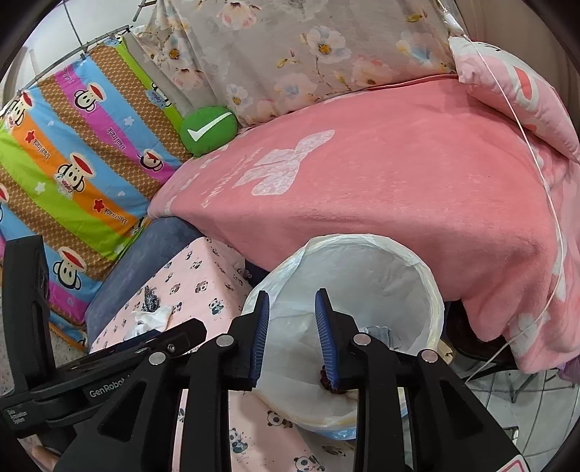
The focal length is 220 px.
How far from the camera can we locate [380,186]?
31.3 centimetres

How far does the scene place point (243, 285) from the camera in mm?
543

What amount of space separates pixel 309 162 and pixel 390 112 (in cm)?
26.3

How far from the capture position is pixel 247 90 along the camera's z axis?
91.2 centimetres

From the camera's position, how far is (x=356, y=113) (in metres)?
0.549

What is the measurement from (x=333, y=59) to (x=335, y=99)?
176 millimetres

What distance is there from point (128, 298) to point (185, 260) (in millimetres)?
394

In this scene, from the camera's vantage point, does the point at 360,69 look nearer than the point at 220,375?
No

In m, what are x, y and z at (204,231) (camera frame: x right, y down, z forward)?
(-0.303, -0.047, 0.746)

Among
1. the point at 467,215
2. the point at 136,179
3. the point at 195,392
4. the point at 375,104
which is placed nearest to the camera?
the point at 195,392

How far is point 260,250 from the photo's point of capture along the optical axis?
55.9 cm

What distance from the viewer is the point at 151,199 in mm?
1047

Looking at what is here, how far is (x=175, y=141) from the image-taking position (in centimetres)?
110.3

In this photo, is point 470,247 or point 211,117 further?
point 211,117

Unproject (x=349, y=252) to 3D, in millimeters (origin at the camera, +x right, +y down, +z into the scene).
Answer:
(85, 11, 320)

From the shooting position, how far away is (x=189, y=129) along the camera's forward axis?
1.091 m

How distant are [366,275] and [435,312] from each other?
0.530 ft

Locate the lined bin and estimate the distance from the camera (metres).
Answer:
(433, 290), 0.198 metres
